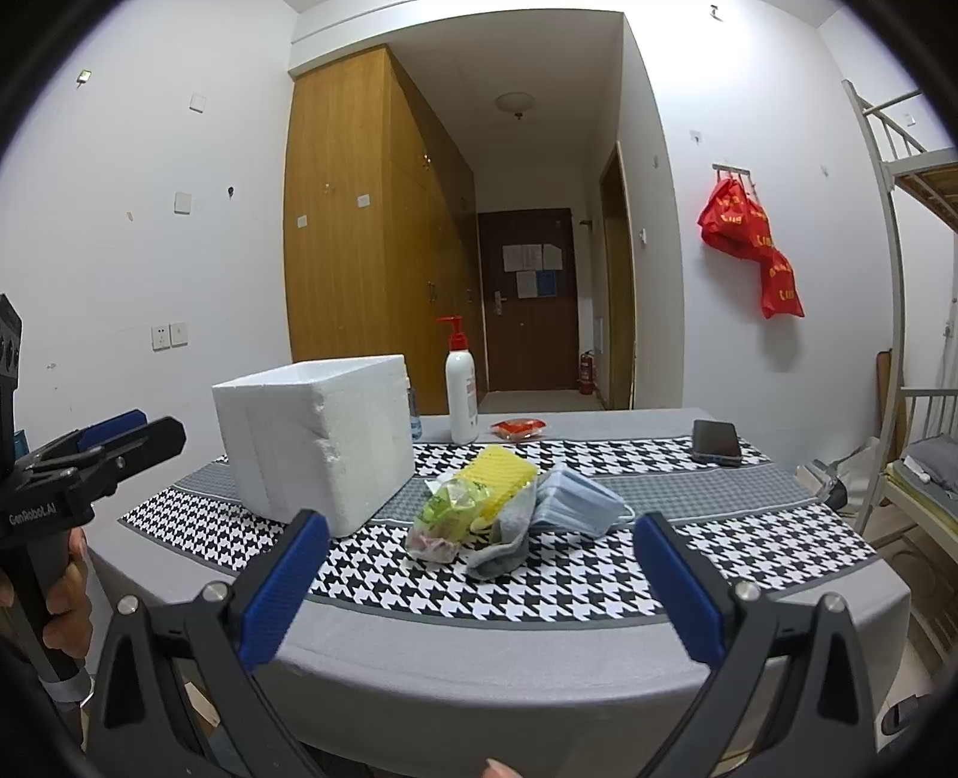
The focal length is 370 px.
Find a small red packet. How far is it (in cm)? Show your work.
Position in the image: (514, 430)
Edge pixels: (493, 433), (545, 426)
Size in the image = √((545 − 493)² + (433 − 426)²) = 52 px
Physical size ≈ 8.7 cm
Distance from the camera = focal length × physical size ÷ size in the image = 370 × 8.7 ÷ 52 = 61.9 cm
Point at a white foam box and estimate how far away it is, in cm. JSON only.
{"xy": [317, 435], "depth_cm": 31.0}
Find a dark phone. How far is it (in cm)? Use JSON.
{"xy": [713, 438], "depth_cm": 47.9}
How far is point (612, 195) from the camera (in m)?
2.462
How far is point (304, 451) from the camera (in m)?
0.315
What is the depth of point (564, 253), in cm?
370.6
